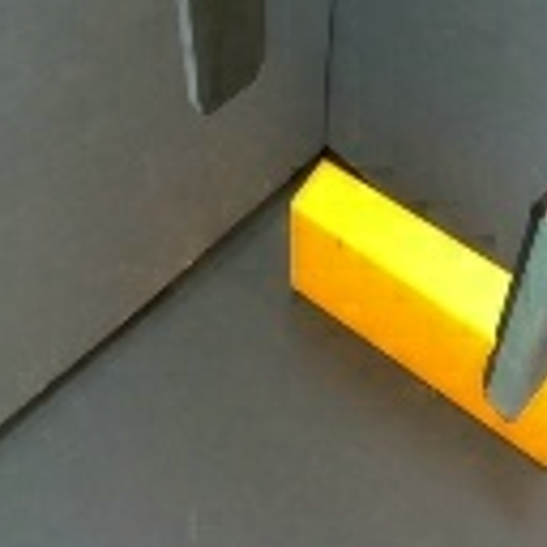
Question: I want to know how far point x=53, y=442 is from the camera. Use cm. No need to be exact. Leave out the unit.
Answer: 33

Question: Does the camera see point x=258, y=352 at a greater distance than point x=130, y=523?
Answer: Yes

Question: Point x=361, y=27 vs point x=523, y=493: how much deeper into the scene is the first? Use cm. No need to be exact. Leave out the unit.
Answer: 10

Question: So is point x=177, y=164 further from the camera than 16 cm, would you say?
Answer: Yes

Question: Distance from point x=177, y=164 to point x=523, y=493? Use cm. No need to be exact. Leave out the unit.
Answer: 22

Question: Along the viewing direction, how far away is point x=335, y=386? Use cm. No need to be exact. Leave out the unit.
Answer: 34

